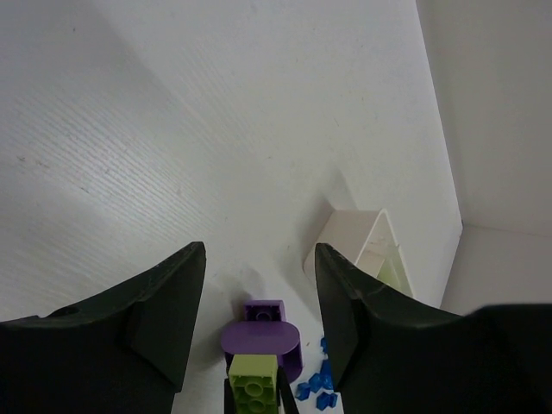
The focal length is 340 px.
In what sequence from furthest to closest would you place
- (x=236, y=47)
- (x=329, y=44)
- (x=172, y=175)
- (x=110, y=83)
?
(x=329, y=44) → (x=236, y=47) → (x=172, y=175) → (x=110, y=83)

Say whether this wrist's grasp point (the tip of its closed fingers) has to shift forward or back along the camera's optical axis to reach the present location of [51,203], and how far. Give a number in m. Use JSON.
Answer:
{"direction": "forward", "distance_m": 0.025}

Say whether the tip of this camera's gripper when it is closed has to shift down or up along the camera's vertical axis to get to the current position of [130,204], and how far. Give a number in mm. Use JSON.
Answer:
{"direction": "up", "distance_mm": 21}

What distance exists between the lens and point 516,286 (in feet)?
2.76

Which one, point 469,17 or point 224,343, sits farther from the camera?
point 469,17

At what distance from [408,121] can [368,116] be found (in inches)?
5.36

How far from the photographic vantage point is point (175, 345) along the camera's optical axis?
0.341ft

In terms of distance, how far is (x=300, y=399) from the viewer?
0.38 meters

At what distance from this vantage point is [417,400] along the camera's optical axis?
0.06 meters

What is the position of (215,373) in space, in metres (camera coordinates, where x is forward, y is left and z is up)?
(0.282, 0.053, -0.136)

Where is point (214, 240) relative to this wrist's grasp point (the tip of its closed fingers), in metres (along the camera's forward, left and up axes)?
(0.112, 0.043, -0.006)

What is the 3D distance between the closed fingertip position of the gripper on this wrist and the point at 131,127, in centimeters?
11.7

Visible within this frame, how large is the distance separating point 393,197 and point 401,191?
31mm

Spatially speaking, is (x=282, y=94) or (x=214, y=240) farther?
(x=282, y=94)

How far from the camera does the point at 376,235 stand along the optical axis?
390 millimetres

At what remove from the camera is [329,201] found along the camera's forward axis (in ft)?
1.25

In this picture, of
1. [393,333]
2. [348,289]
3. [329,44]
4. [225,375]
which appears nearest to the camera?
[393,333]

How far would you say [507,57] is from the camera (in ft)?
1.73

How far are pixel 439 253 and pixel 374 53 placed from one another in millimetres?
528

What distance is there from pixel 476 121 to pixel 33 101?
2.359 feet

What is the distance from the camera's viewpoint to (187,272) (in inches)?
4.61

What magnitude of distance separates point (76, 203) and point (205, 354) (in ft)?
0.52

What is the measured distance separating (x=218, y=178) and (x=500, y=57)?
0.53m

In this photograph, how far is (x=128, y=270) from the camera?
0.694ft

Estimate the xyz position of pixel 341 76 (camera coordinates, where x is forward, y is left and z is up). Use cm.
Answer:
(36.5, -6.9, 14.7)

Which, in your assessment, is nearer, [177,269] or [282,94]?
[177,269]

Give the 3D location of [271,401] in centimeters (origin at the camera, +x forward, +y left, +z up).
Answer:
(23.1, 0.5, -13.1)
